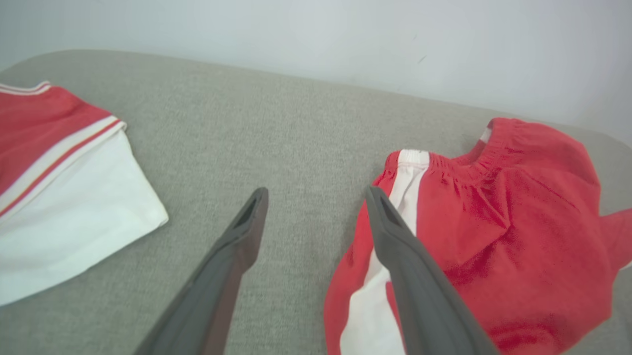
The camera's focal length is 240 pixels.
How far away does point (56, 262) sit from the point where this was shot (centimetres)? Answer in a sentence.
It's about 13.8 centimetres away.
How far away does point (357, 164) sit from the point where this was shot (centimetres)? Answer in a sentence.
It's about 23.7 centimetres away.
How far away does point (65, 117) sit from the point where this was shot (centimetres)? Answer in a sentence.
It's about 19.7 centimetres away.
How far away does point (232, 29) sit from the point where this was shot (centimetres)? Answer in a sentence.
It's about 43.1 centimetres away.
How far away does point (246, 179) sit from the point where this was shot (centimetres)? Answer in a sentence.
It's about 20.6 centimetres away.
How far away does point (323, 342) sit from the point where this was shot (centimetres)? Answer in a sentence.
It's about 14.5 centimetres away.
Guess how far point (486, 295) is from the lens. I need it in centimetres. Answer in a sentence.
It's roughly 15.2 centimetres from the lens.
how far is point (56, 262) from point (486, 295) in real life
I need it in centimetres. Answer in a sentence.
It's about 27.6 centimetres.
